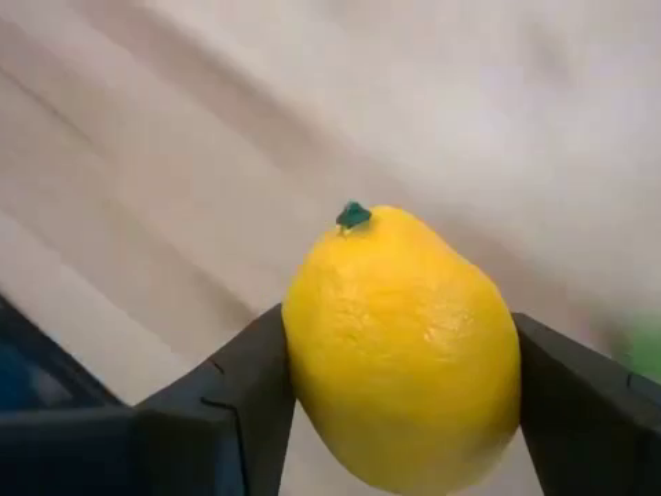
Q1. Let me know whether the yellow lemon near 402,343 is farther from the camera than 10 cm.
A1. Nope

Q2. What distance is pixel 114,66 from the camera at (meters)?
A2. About 0.240 m

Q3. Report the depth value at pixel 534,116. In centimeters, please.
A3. About 16.9 cm

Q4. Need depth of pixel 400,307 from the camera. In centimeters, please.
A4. About 7.7 cm

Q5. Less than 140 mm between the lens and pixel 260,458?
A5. Yep

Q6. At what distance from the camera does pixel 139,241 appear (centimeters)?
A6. About 24.4 cm

